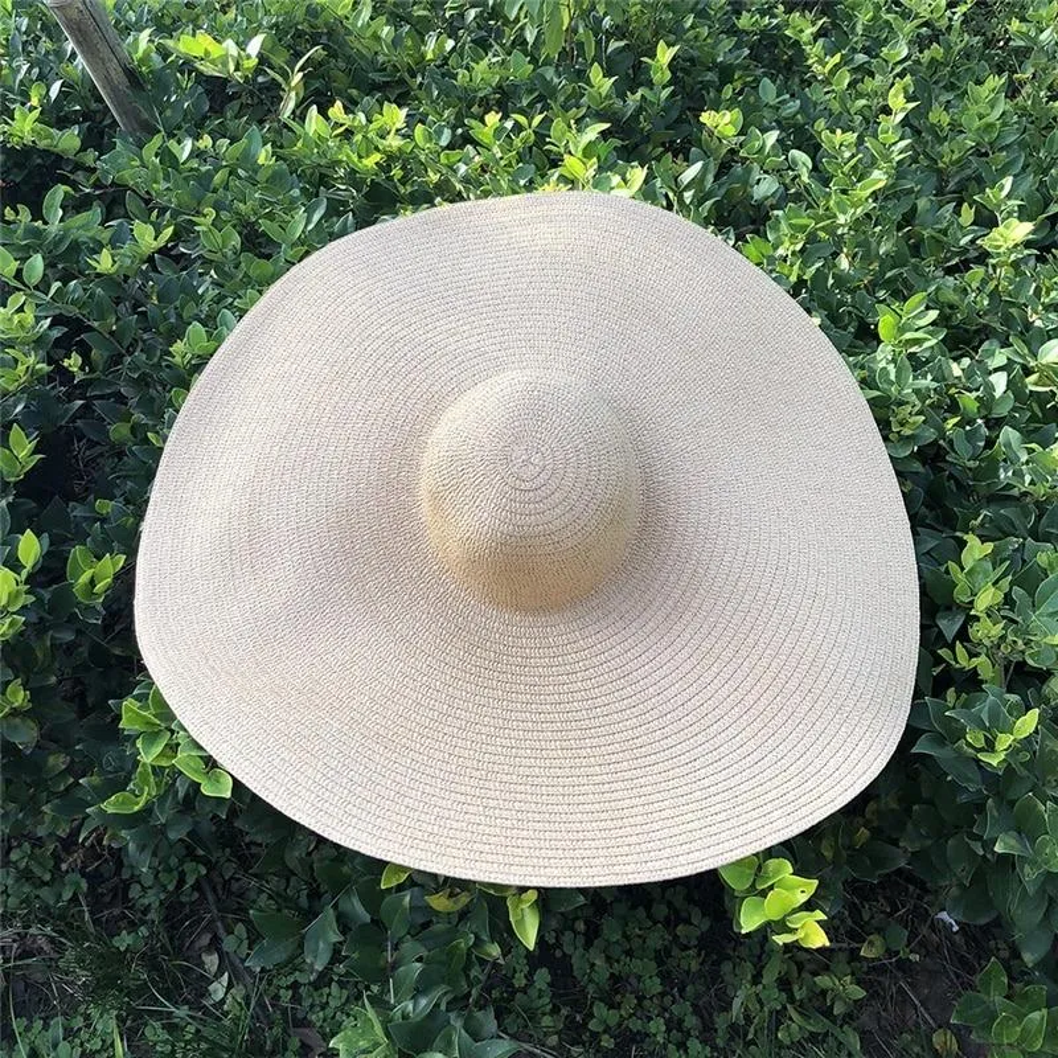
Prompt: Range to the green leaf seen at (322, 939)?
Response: around 117.0 cm

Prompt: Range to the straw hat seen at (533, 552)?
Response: around 105.5 cm

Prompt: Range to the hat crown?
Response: around 105.1 cm

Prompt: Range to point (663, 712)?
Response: around 107.5 cm

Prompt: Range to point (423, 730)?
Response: around 106.6 cm

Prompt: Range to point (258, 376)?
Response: around 121.9 cm

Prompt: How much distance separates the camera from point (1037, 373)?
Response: around 133.9 cm

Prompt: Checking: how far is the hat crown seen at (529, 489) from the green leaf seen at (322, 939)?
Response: around 46.2 cm

